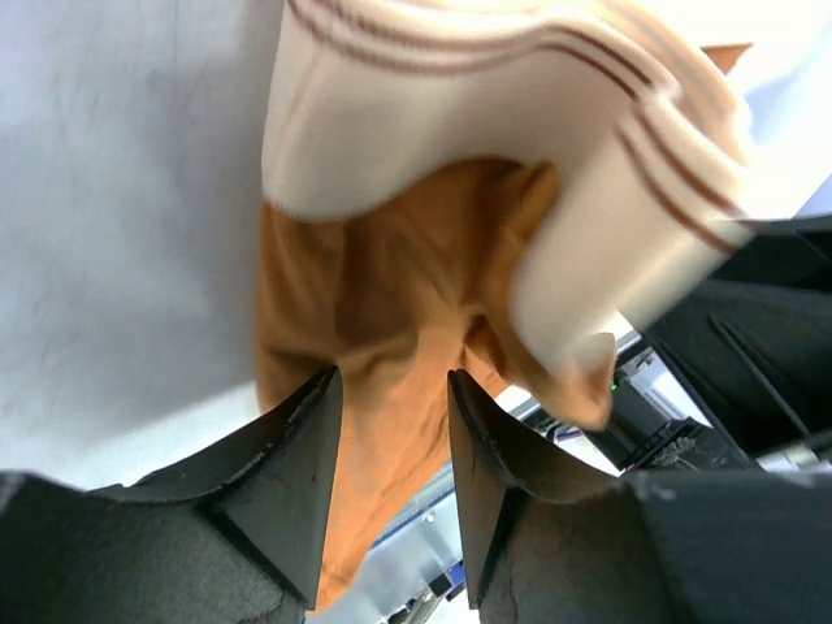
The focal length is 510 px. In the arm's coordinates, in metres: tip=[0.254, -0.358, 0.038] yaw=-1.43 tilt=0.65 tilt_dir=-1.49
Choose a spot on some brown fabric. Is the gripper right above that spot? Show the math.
Brown fabric: at (391, 295)
Spot straight below the gripper: (390, 370)
Gap right in the picture ≈ 0.004 m
Gap up in the picture ≈ 0.025 m
Picture right, in the arm's axes = (cos(yaw), sin(yaw)) = (cos(-1.43), sin(-1.43)) = (0.140, -0.990)
Picture up, in the arm's axes = (-sin(yaw), cos(yaw)) = (0.990, 0.140)
Move = gap right × picture right + gap up × picture up = 0.004 × (0.140, -0.990) + 0.025 × (0.990, 0.140) = (0.025, 0.000) m
Goal = tip + move = (0.254, -0.358) + (0.025, 0.000) = (0.279, -0.358) m
Distance to move = √(0.025² + 0.000²) = 0.025 m
Lined up (within 0.02 m)? 0.025 ≥ 0.02, so no
